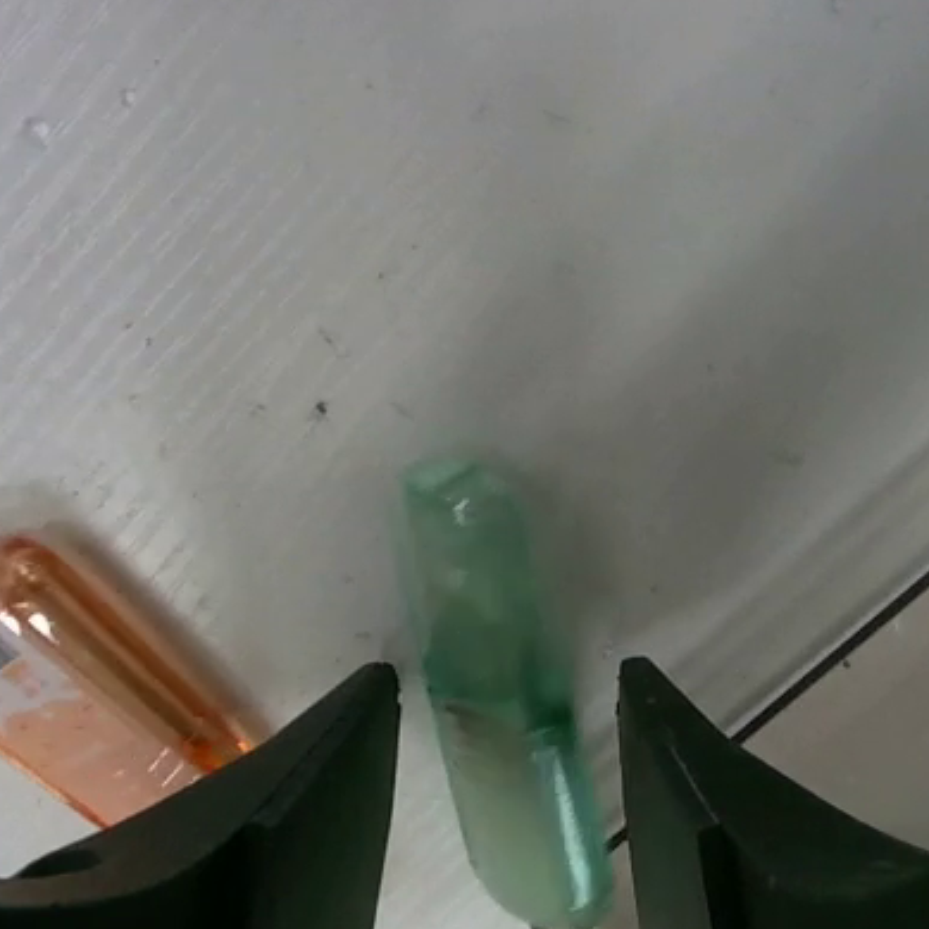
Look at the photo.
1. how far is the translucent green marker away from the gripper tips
6 millimeters
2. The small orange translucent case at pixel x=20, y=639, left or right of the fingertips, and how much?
left 62 millimeters
